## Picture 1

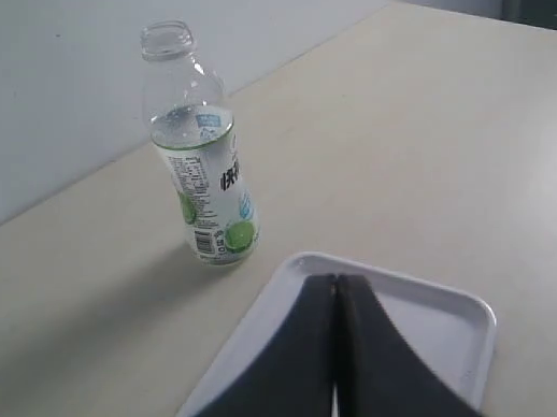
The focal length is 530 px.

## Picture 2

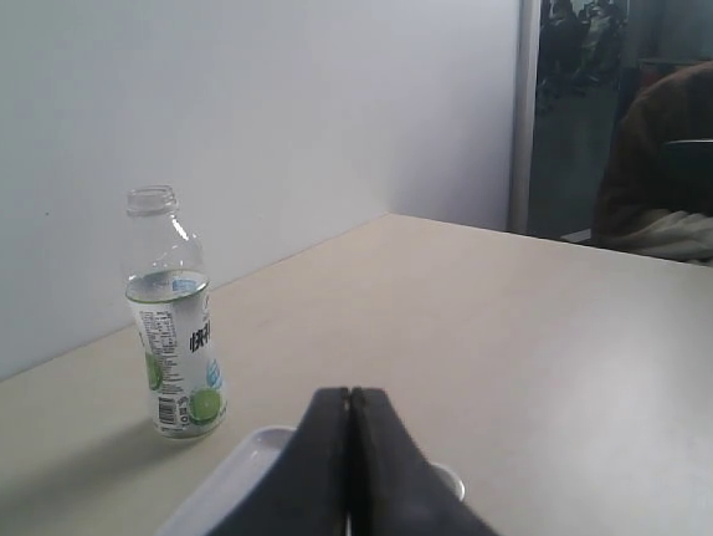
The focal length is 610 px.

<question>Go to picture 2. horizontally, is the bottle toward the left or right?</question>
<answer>left</answer>
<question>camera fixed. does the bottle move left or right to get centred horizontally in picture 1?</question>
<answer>right</answer>
